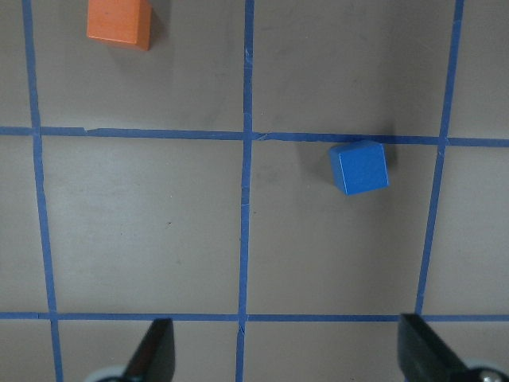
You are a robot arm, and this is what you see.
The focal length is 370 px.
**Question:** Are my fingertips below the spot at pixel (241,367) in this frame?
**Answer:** no

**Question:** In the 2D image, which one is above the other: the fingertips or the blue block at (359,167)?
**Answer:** the blue block at (359,167)

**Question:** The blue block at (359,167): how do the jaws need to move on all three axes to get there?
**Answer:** right: 9.9 cm, up: 5.6 cm, forward: 24.7 cm

